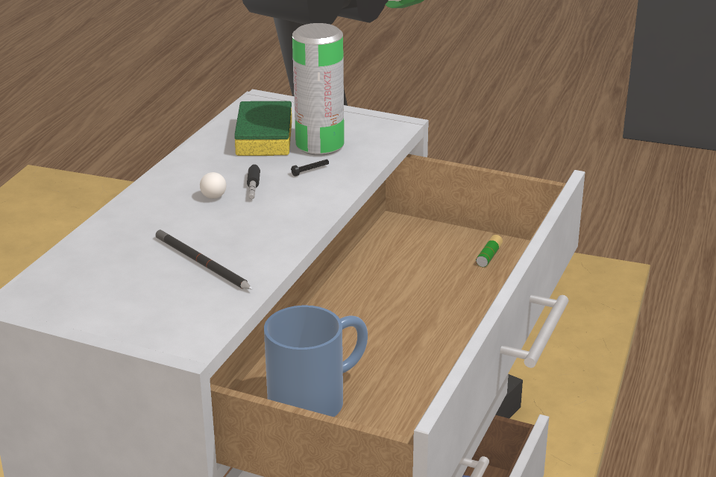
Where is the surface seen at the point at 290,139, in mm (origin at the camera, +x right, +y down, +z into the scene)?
(-75, -109, 1396)

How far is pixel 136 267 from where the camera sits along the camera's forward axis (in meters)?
1.17

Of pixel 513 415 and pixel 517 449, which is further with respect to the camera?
pixel 513 415

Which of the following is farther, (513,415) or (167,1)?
(167,1)

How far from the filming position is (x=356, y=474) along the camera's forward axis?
1.04 meters

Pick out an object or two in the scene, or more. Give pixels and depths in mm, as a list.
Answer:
- sponge [263, 128]: 1361 mm
- plug [253, 179]: 1292 mm

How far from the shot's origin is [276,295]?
1.13 meters

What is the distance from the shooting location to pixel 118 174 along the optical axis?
12.889 feet

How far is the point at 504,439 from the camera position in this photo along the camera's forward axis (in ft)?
5.16

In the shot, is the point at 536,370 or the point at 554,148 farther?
the point at 554,148

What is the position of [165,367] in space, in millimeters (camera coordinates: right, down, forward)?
(-157, 106, 1033)

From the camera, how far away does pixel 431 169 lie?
1.43 metres

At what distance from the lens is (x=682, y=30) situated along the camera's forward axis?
3892mm

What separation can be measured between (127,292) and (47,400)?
118 mm

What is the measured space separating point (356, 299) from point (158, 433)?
12.27 inches

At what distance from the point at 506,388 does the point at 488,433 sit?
0.244 ft

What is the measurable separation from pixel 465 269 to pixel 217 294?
34.4cm

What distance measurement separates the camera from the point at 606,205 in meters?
3.74
